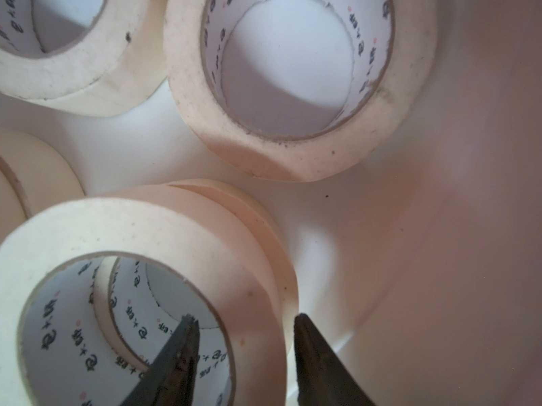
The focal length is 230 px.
Work out how far the spot at pixel x=287, y=139 is from the camera's viewpoint. I need it in millimetres.

Somewhere near 104 mm.

Guess how far the spot at pixel x=29, y=322 is from the lens. I need it in millimetres.

That's 79 mm.

From the camera's point of view, which is nearer: the spot at pixel x=64, y=65 or the spot at pixel x=81, y=24?

The spot at pixel x=64, y=65.

